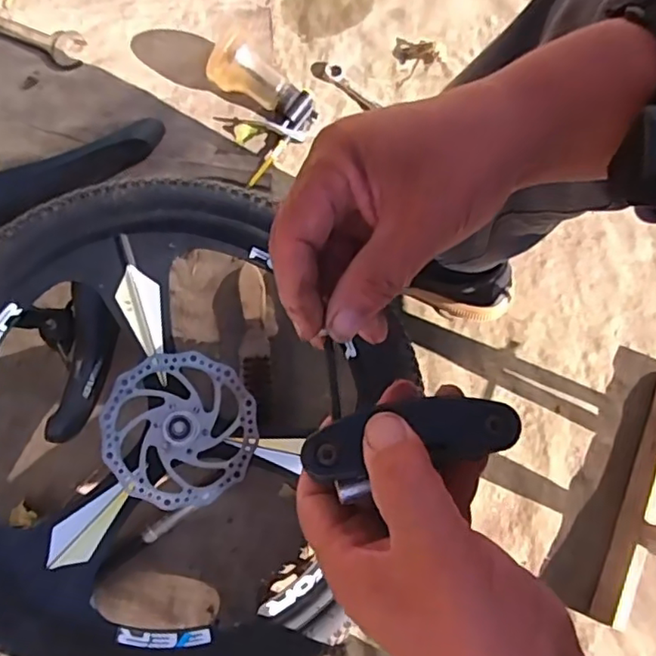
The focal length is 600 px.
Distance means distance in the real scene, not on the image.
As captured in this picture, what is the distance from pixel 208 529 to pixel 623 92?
607mm

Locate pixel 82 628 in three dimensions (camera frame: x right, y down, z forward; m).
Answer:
(-0.236, 0.289, 0.540)

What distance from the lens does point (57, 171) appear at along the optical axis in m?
0.729

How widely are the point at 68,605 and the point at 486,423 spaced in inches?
19.31

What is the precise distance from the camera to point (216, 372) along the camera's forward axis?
59.8cm

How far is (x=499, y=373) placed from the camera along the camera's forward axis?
0.759 m

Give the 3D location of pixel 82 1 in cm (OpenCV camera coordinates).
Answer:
(-37.3, -48.8, 91.0)

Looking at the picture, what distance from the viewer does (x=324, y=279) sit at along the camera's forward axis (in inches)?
11.73

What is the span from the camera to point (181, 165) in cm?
83.8

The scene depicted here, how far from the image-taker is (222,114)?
85.9 cm

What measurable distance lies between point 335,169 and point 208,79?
2.230 ft

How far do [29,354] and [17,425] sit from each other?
91 millimetres

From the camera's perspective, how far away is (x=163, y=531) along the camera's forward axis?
2.187 ft

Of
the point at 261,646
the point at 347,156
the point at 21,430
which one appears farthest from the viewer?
the point at 21,430

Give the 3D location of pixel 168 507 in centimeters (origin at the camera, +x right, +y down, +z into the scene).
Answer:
(-15.6, 17.5, 56.1)

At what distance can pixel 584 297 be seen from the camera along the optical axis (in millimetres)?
784

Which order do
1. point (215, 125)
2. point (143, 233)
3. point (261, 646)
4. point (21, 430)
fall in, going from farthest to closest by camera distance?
1. point (215, 125)
2. point (21, 430)
3. point (143, 233)
4. point (261, 646)

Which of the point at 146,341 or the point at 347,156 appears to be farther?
the point at 146,341

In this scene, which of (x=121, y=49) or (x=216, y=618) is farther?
(x=121, y=49)

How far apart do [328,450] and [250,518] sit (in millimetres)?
505

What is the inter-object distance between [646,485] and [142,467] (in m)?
0.561

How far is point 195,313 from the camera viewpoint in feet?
2.521
